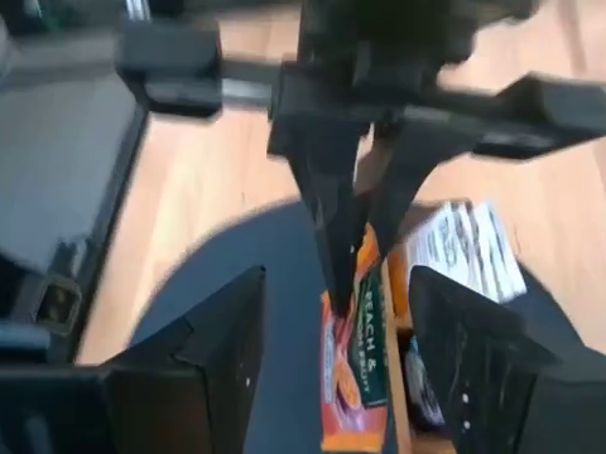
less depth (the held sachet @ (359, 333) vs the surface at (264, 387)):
the held sachet @ (359, 333)
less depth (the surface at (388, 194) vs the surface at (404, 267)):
the surface at (388, 194)
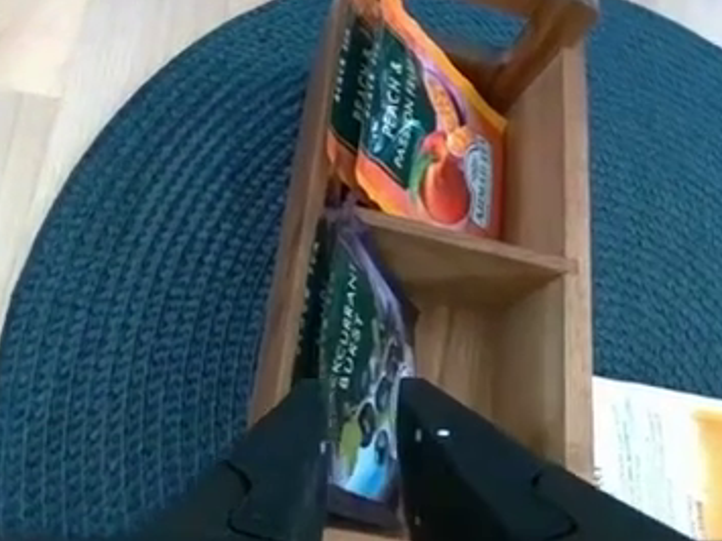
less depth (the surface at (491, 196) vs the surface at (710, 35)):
the surface at (491, 196)
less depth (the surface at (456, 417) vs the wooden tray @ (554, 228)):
the surface at (456, 417)
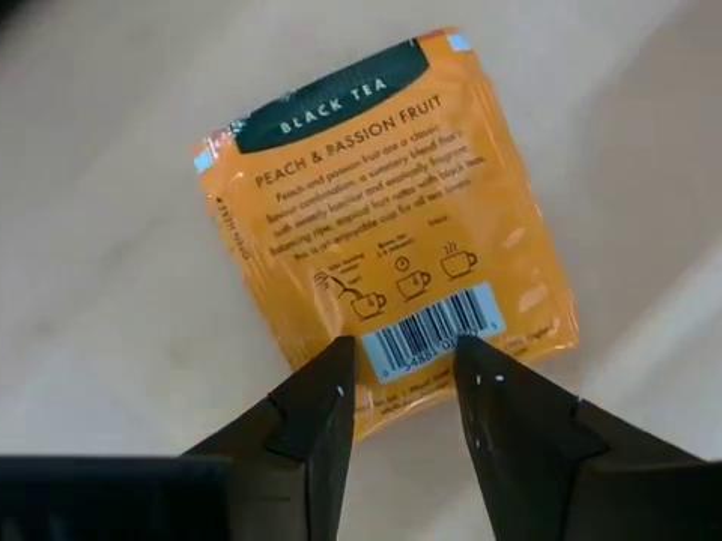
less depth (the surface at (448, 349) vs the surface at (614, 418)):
the surface at (614, 418)
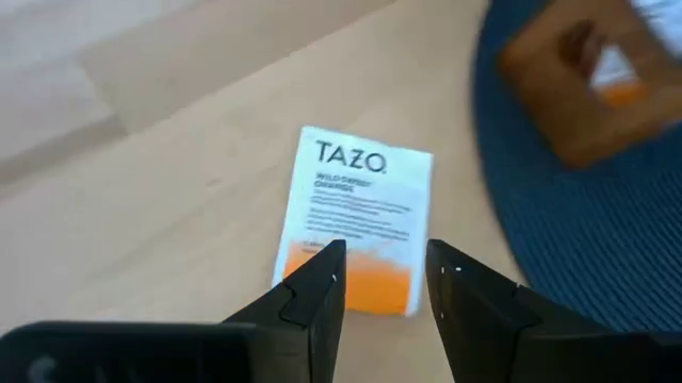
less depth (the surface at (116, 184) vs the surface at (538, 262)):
the surface at (116, 184)
